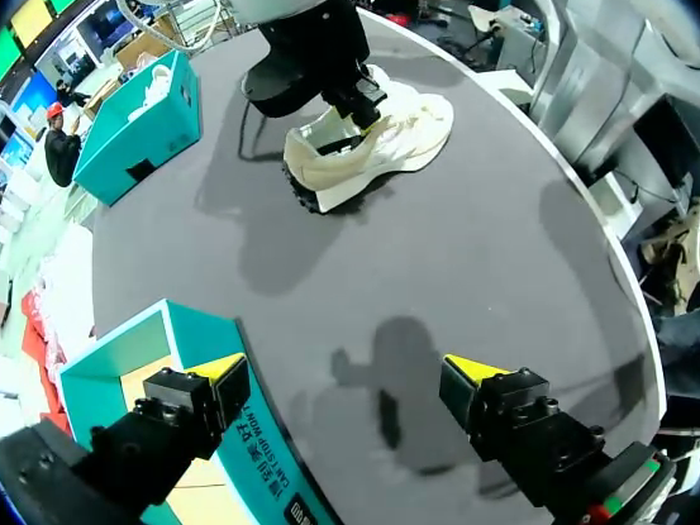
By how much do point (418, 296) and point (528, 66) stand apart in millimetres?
1277

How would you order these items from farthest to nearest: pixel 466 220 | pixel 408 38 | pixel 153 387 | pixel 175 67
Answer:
1. pixel 408 38
2. pixel 175 67
3. pixel 466 220
4. pixel 153 387

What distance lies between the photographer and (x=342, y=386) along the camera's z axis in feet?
0.974

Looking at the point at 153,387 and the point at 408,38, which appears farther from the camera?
the point at 408,38

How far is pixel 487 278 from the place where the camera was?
32.1cm

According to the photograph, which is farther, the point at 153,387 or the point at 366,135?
the point at 366,135

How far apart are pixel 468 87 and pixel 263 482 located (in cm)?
73.6

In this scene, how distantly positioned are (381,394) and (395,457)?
0.292 ft

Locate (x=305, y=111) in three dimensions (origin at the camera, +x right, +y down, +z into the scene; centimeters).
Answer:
(-8.6, -28.9, 45.2)

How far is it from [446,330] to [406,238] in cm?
13.1

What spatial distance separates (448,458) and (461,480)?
0.044m

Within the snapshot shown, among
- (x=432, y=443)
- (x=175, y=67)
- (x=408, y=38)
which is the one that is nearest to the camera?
(x=432, y=443)

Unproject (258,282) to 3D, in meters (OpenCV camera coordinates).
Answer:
(-0.124, 0.027, 0.349)

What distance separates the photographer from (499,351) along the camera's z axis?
290 mm

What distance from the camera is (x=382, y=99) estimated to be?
0.202 metres

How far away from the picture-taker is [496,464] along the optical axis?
23.7 centimetres

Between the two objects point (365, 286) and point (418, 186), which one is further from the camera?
point (418, 186)

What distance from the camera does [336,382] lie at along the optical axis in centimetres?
29.9

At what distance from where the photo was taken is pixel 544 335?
0.286 meters

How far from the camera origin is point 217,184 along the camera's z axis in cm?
41.4

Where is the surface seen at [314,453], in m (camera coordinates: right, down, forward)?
(-0.045, 0.238, 0.270)

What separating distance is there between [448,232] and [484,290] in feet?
0.304

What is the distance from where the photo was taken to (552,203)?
34.8 centimetres
